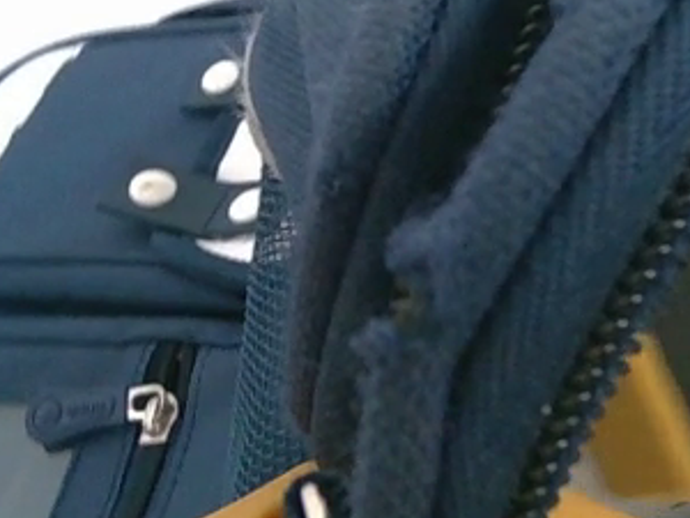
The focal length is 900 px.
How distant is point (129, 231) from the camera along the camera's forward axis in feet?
0.943

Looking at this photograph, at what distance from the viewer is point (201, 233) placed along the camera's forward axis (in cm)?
27.4

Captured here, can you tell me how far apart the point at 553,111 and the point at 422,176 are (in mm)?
13

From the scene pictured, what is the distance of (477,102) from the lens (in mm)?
66

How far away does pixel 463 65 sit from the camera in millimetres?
65

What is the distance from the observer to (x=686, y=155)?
2.16 inches

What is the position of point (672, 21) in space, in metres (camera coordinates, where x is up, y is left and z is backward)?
(0.015, -0.020, -0.054)

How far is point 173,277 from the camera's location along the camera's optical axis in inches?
10.85

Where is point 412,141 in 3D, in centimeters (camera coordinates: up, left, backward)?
(0.9, -0.5, -6.5)

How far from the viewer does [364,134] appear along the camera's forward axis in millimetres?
66

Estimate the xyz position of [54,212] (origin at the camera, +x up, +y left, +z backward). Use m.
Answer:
(0.016, 0.095, -0.298)

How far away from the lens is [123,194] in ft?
0.961

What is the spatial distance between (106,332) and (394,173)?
0.227m

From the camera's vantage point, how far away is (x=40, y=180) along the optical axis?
0.310 metres

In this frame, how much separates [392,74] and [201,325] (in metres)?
0.219

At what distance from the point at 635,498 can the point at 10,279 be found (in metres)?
0.199

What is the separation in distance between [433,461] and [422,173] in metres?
0.020

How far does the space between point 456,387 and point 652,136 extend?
0.020 meters
